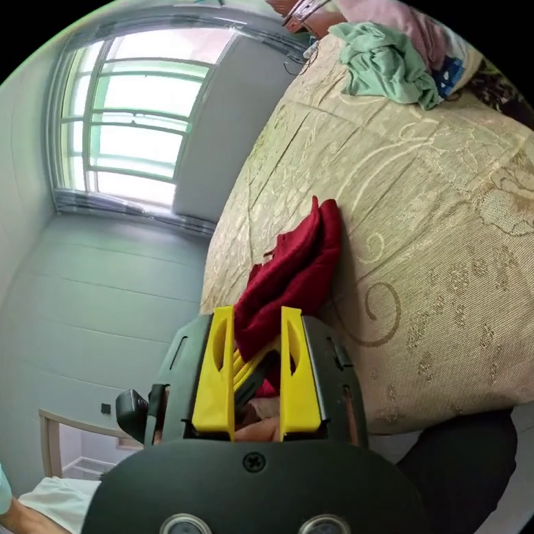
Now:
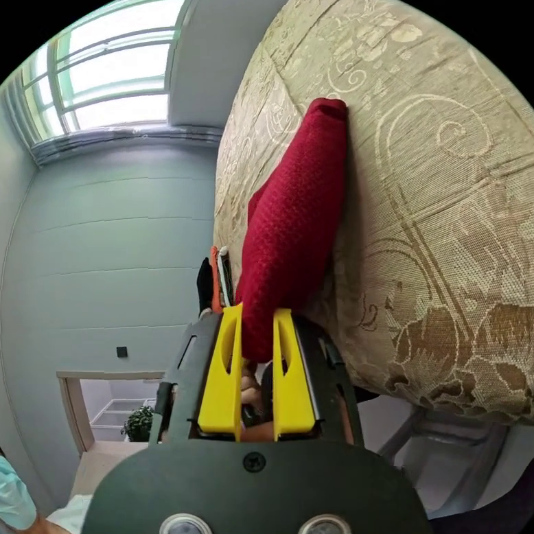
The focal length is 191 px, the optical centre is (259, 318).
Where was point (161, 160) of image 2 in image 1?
[161, 243]
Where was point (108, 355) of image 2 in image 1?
[92, 407]
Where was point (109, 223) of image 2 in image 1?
[109, 290]
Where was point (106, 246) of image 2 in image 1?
[104, 311]
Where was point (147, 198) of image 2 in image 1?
[144, 275]
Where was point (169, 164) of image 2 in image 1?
[167, 248]
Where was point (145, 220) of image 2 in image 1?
[140, 295]
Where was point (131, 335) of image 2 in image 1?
[115, 394]
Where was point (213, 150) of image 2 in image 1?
[203, 241]
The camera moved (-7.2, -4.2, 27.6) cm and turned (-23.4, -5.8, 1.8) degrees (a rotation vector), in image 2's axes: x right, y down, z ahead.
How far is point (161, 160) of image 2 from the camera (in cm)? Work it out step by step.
Same point in image 1: (161, 243)
Lens distortion: too large to triangulate
Depth ≈ 159.1 cm
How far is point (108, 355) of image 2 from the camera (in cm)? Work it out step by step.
Same point in image 1: (92, 407)
Lens distortion: too large to triangulate
Depth ≈ 142.3 cm
